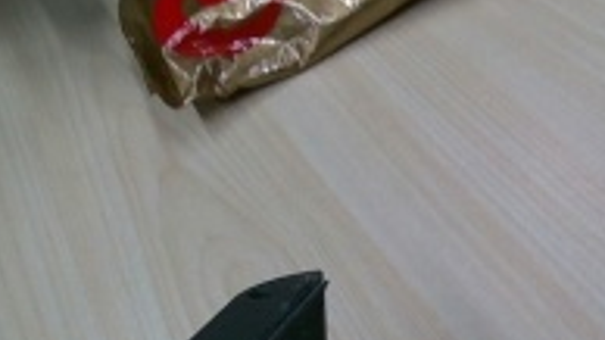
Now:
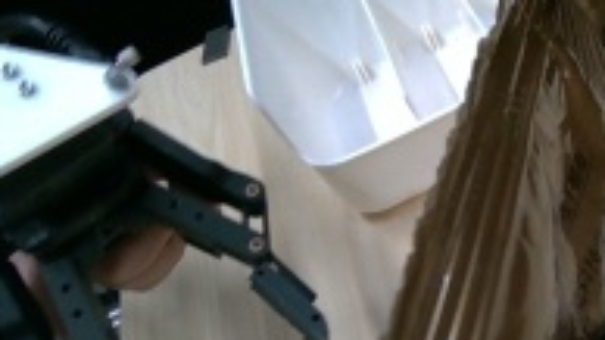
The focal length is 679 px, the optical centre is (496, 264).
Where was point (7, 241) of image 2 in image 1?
out of view
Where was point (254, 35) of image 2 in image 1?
out of view
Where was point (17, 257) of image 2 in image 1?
out of view
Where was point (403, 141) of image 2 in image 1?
out of view
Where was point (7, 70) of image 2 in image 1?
out of view
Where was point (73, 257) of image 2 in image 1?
out of view
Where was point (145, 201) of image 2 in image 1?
out of view
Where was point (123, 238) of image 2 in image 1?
out of view
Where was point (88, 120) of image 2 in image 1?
out of view
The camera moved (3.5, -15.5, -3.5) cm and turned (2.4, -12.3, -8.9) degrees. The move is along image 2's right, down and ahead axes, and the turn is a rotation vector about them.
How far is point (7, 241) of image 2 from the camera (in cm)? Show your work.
Match in image 1: out of view, so can't triangulate
Depth: about 23.7 cm
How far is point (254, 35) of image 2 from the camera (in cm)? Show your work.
Match in image 1: out of view, so can't triangulate
Depth: about 36.2 cm
